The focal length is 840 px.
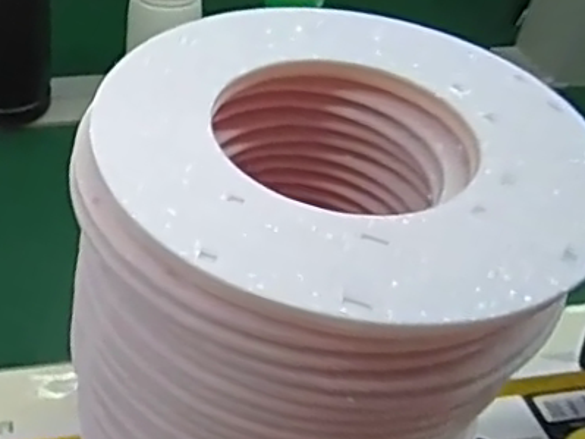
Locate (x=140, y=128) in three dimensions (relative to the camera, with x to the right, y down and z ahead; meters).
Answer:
(-0.060, -0.036, 0.325)

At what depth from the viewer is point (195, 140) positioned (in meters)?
0.33

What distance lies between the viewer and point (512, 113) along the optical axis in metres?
0.37

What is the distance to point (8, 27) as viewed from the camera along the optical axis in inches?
29.00

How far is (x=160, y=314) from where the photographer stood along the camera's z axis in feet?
1.03

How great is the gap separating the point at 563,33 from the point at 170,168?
31.75 inches

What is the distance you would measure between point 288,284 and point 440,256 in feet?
0.17

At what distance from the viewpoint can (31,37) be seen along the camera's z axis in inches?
29.54

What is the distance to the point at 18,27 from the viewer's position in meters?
0.74

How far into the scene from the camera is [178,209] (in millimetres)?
295

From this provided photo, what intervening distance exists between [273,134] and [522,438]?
1.049 feet

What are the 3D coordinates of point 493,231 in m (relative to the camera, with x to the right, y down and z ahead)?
(0.066, 0.003, 0.313)

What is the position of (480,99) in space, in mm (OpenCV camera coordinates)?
(76, -51, 376)

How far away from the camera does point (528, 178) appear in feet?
1.12

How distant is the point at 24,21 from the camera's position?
29.09 inches
